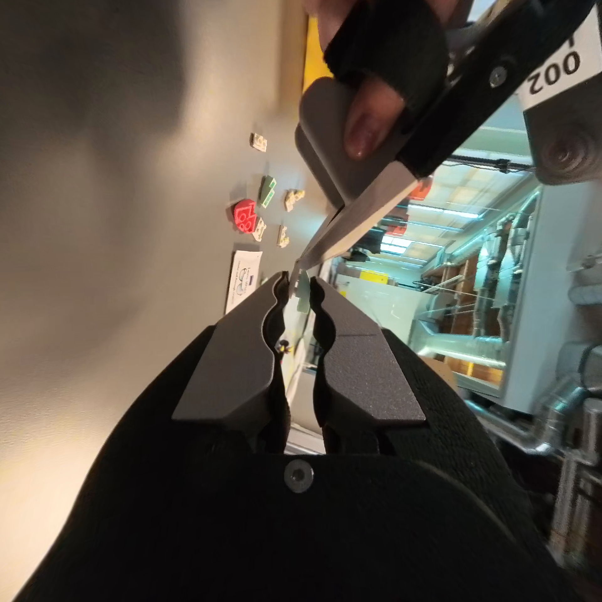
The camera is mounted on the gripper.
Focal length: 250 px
> What's the depth of point (228, 66) in this frame? Answer in cm. No need to be exact.
14
> Based on this photo, what's the distance between point (146, 196) and point (378, 175)? Answer in cm. No need to be exact.
10
> Can you tell how far point (146, 196) is from the camera? Answer in cm. No need to be exact.
11
> Which is nearer to us in this shot, point (261, 441) or point (88, 12)?
point (88, 12)
